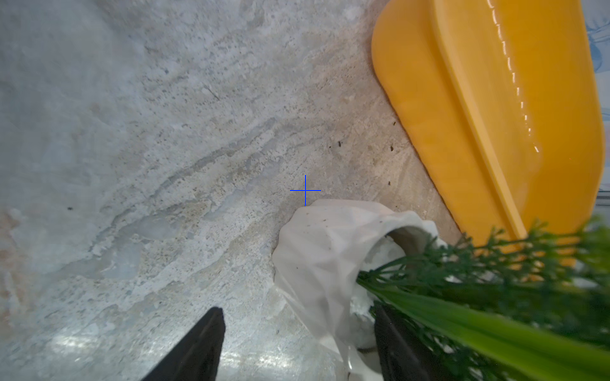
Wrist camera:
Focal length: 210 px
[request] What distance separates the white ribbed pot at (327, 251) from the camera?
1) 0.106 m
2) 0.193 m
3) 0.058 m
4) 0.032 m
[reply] 1
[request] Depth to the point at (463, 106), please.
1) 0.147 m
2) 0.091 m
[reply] 1
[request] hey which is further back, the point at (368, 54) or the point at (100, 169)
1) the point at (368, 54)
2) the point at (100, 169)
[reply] 1
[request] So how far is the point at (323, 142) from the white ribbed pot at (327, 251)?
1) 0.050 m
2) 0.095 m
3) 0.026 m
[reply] 2
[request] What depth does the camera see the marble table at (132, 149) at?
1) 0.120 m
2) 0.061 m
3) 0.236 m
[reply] 1
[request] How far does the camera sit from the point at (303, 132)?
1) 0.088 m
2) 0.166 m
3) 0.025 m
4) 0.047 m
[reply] 2
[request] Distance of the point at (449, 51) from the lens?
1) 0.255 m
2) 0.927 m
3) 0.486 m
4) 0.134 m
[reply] 4
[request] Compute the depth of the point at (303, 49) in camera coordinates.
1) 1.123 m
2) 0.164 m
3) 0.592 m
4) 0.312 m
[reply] 2
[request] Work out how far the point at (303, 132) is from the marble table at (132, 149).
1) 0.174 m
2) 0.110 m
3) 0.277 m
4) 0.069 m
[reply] 2
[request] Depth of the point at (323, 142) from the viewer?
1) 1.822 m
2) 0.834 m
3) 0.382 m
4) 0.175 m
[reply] 4
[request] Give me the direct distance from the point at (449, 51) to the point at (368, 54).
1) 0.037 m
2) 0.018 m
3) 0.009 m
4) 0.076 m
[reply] 4
